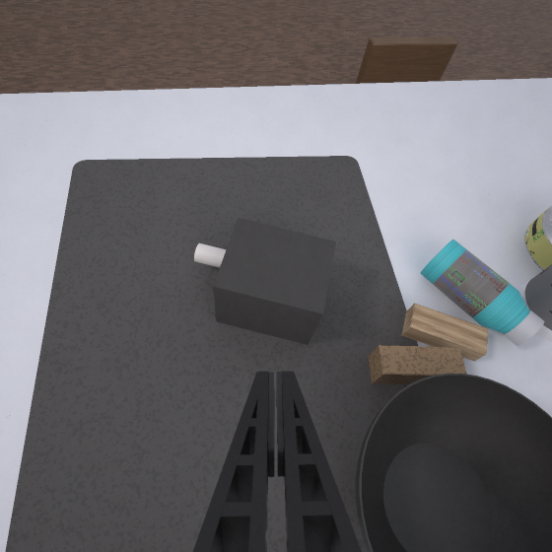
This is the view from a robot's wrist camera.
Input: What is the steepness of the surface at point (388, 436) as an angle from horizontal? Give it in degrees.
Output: Approximately 50°.
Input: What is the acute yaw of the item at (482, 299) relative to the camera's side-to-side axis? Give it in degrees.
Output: Approximately 48°.
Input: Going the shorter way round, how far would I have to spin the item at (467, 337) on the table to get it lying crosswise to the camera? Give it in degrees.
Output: Approximately 19°.
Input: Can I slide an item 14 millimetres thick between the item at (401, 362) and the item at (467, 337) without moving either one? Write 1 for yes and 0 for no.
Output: 0
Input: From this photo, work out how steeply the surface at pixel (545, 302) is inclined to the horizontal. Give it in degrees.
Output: Approximately 90°.
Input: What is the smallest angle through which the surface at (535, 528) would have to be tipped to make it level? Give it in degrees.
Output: Approximately 53°.
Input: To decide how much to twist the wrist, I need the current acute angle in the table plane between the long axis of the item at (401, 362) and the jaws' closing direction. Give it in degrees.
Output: Approximately 0°.
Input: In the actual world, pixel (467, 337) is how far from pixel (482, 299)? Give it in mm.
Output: Approximately 35 millimetres.
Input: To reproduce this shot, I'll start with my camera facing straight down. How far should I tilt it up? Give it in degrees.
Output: Approximately 31°.
